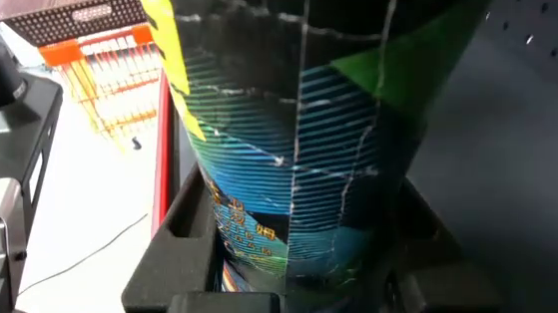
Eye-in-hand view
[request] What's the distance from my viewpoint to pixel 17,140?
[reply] I'd estimate 392 mm.
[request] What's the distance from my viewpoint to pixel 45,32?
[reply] I'd estimate 622 mm.
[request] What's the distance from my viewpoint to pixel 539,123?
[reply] I'd estimate 237 mm.
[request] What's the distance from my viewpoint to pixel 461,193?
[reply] I'd estimate 200 mm.
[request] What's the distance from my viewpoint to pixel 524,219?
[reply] I'd estimate 186 mm.
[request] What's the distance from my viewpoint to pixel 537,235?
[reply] I'd estimate 179 mm.
